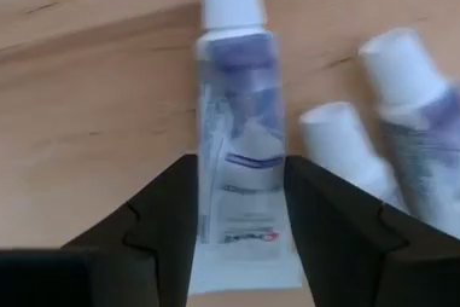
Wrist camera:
The distance from the fingertips to the white tube at (x=453, y=178) is 0.065m.
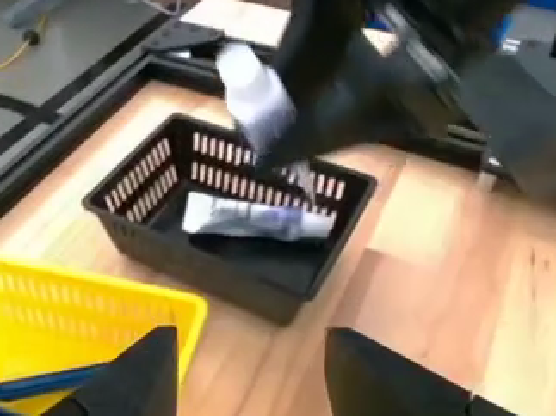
The distance from the fingertips to the small white tube at (x=217, y=217) is 0.271m.
